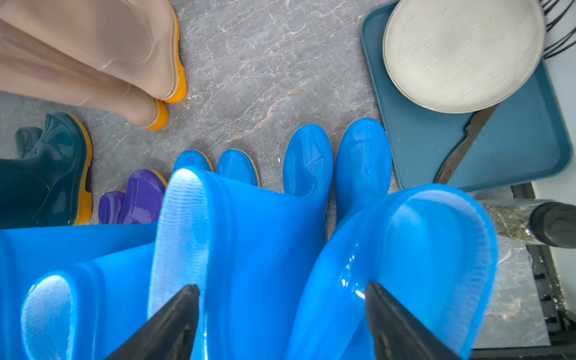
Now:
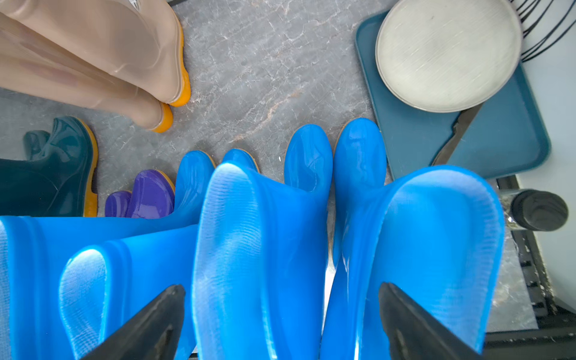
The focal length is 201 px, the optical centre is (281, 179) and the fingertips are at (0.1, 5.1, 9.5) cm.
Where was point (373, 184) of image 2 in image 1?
[376, 191]
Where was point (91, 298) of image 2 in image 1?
[61, 325]
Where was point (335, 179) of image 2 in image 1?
[336, 183]
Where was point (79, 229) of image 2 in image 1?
[56, 242]
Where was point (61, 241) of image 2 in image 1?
[34, 256]
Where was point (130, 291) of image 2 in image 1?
[103, 316]
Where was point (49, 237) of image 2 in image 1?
[20, 252]
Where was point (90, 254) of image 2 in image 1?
[56, 279]
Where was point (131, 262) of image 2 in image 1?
[103, 284]
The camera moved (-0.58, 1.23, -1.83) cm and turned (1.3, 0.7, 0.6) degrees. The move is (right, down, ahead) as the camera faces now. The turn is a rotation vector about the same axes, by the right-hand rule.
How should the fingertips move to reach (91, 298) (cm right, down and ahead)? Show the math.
Same point in image 1: (61, 325)
Lens distortion: small
Without the rotation = (61, 325) rotated by (-1.3, -0.7, -0.6) degrees = (53, 337)
Shift in y = 337 - 298 = 39 px
Pixels from centre = 337 - 179 = 158 px
Depth = (focal length * move down - pixels from centre * move ahead) / shift = (201 * 1.23 - 158 * (-1.83)) / 39 = (247.23 - (-289.14)) / 39 = 536.37 / 39 = 13.8 cm
Right of the camera ~ -13.1 cm
Down from the camera ~ 7.7 cm
From the fingertips = (right, down, depth) - fingertips = (-13.1, 7.7, 13.8) - (0.1, 5.1, 9.5) = (-13.2, 2.6, 4.3) cm
Would the fingertips close on that exact spot? no
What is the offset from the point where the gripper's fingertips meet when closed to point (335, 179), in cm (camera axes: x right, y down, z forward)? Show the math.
Same point in image 1: (336, 183)
Lens distortion: small
Without the rotation = (336, 183) rotated by (-1.3, -0.7, -0.6) degrees = (333, 187)
Shift in y = 187 - 179 = 8 px, too small to triangulate
Depth ~ 33.6 cm
Right of the camera = (x - centre x) * depth / focal length = (335 - 281) * 33.6 / 201 = 9.0 cm
Down from the camera = (y - centre y) * depth / focal length = (179 - 179) * 33.6 / 201 = 0.0 cm
From the fingertips = (right, down, depth) - fingertips = (9.0, 0.0, 33.6) - (0.1, 5.1, 9.5) = (8.9, -5.1, 24.1) cm
Would the fingertips close on that exact spot? no
